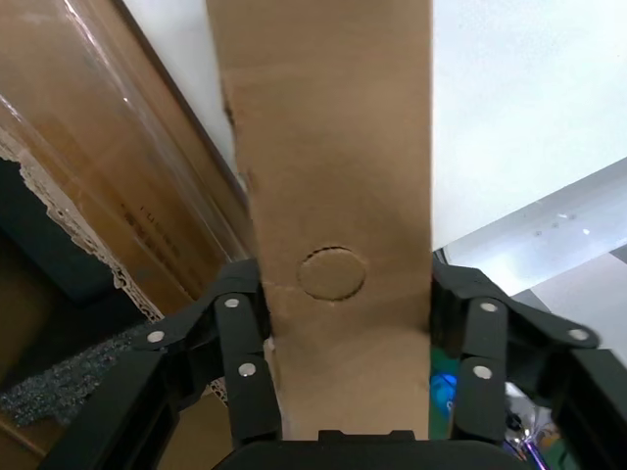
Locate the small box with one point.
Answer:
(334,177)

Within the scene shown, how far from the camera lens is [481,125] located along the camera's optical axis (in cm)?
31.9

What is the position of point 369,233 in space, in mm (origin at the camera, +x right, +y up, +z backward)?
(16, 0, -123)

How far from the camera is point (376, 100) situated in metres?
0.108

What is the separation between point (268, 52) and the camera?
10.2 cm

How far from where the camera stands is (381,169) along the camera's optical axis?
11.5 centimetres

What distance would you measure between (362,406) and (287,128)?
0.098 metres

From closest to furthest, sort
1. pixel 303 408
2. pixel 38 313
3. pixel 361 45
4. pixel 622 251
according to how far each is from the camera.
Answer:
pixel 361 45
pixel 303 408
pixel 38 313
pixel 622 251

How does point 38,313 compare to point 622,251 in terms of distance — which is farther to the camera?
point 622,251

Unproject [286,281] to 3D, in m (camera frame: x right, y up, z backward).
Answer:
(-0.008, -0.014, -0.127)

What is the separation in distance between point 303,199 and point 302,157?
1.2 cm

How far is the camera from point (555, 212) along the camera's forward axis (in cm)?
94.6

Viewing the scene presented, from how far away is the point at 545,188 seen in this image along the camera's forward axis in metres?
0.350

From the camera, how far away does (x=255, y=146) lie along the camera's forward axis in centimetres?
11.1

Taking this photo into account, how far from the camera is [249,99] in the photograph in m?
0.106

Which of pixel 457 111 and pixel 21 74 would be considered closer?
pixel 21 74

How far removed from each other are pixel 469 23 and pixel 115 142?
23.1 centimetres

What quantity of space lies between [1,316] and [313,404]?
385 mm
